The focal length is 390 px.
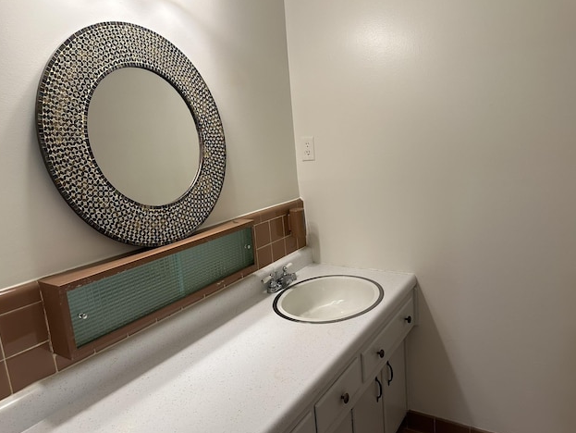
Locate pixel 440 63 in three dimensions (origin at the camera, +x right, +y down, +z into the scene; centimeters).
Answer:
(59, -59, 151)

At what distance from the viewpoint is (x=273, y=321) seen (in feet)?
4.57

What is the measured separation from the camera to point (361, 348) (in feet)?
4.17

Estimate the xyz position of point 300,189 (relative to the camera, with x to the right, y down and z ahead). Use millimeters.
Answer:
(60, -136, 1951)

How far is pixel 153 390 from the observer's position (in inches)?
41.0

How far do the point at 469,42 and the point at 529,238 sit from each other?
76 centimetres

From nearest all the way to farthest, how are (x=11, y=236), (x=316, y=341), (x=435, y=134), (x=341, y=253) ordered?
(x=11, y=236) → (x=316, y=341) → (x=435, y=134) → (x=341, y=253)

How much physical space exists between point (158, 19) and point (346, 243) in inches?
47.0

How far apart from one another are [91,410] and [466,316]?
54.9 inches

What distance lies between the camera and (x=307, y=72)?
181cm

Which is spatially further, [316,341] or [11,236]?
[316,341]

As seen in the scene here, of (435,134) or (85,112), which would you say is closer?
(85,112)

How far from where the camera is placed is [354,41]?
1.66m

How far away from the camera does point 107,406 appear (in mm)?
988

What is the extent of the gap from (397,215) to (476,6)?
834mm

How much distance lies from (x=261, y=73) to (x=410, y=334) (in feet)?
4.39

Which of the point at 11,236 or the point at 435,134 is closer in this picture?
the point at 11,236

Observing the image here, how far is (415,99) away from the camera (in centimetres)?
158

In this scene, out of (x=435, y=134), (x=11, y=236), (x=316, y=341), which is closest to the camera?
(x=11, y=236)

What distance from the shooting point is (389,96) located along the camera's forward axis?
1.62 m

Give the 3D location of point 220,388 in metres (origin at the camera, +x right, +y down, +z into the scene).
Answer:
(-0.18, 0.45, 1.03)

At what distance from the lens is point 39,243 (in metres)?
0.98

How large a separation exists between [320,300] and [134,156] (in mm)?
1018
